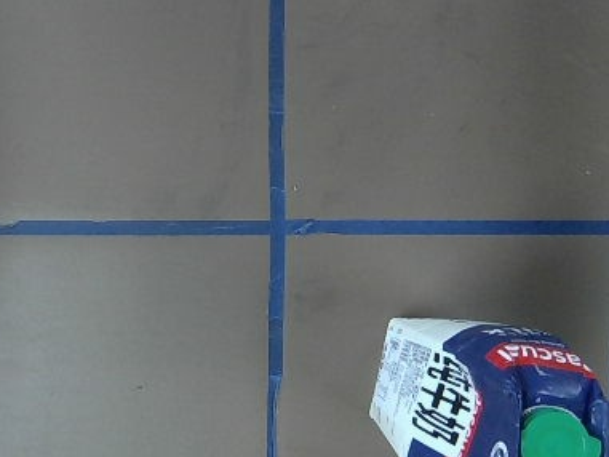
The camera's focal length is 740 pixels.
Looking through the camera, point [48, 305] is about 49 cm away.
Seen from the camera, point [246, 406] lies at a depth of 50 cm.
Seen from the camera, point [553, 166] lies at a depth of 51 cm.
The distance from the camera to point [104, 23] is 49 cm.
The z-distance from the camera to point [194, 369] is 50 cm.
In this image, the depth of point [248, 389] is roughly 50 cm.
